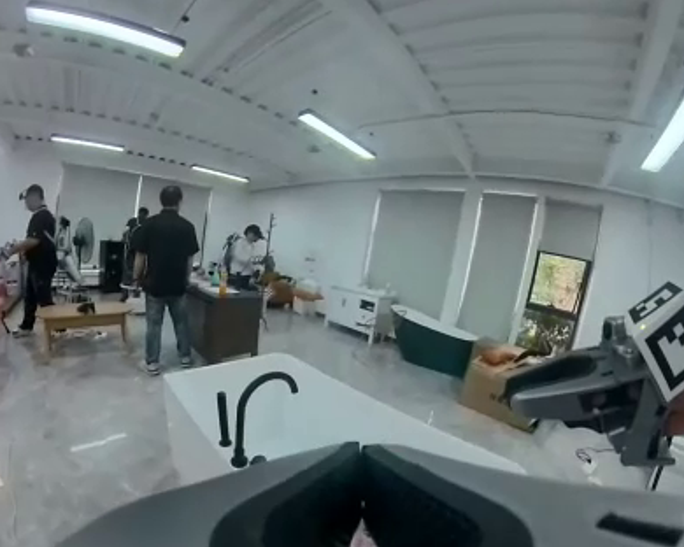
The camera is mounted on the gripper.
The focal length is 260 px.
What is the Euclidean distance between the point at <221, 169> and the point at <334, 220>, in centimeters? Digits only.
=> 267
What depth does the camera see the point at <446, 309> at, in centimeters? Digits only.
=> 399
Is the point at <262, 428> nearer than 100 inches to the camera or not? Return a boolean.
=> True
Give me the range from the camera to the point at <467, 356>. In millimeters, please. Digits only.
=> 3092
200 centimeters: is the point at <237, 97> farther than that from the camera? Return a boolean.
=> True
